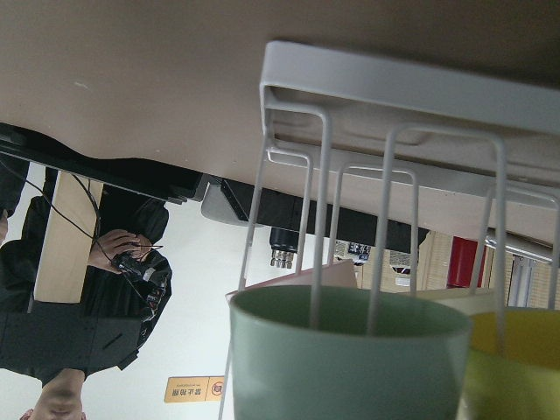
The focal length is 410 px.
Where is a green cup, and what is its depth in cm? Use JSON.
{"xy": [294, 372], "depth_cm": 10.0}
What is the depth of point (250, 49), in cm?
14.1
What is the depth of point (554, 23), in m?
0.098
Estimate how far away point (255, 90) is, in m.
0.180
